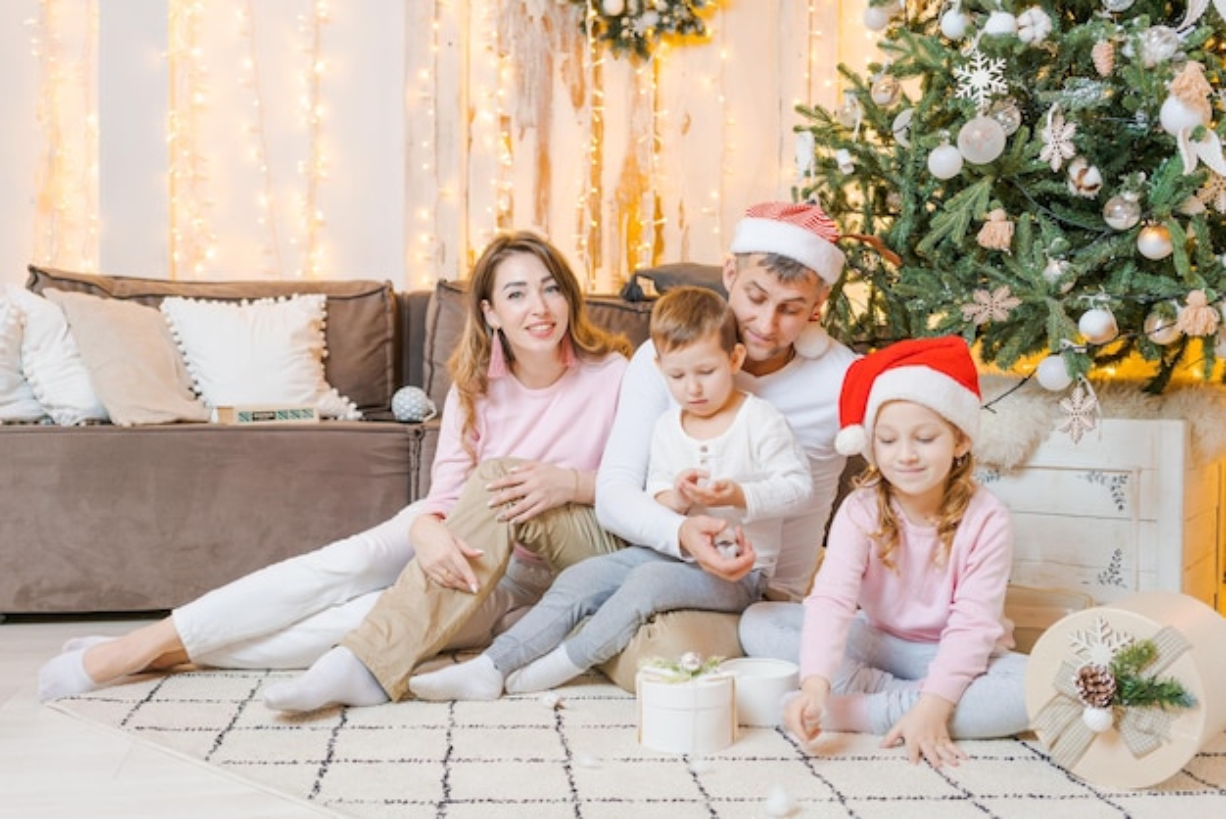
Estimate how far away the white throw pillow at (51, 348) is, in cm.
329.1
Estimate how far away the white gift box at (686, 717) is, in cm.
199.8
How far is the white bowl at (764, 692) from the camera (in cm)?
214.5
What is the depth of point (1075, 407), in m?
2.596
